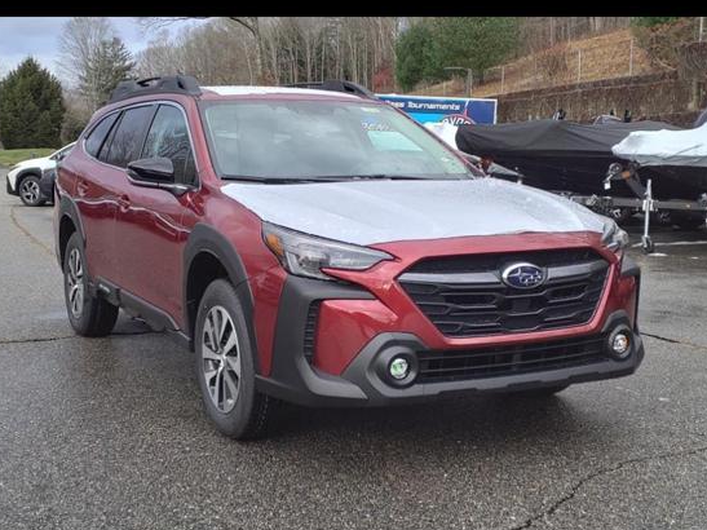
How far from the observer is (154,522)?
3505 mm

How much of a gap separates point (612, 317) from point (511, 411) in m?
1.01

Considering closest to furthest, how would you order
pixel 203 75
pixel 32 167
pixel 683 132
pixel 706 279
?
1. pixel 706 279
2. pixel 683 132
3. pixel 32 167
4. pixel 203 75

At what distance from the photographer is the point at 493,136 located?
48.6 feet

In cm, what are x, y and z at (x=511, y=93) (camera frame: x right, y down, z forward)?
(651, -707, 3682)

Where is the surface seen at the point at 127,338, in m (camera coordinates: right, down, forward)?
(-1.73, 0.56, 6.82)

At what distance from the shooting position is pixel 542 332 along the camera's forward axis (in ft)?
12.9

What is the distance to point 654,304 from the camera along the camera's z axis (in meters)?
8.35

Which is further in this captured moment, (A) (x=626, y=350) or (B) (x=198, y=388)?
(B) (x=198, y=388)

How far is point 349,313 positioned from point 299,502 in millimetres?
816

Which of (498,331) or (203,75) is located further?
(203,75)

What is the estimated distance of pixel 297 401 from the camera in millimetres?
3829

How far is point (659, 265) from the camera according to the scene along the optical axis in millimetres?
10994

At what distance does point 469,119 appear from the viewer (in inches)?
1000

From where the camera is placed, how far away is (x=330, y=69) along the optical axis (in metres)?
74.5

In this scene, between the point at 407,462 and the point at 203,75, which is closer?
the point at 407,462

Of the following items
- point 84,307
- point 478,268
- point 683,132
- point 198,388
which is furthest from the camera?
point 683,132

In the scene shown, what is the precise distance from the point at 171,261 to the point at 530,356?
2099mm

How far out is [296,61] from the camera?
70.6 m

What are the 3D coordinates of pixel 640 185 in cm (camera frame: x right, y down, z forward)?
(408, -113, 1265)

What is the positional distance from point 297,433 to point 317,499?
2.65 feet

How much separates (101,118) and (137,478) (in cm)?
362

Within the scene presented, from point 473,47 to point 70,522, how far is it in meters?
46.2
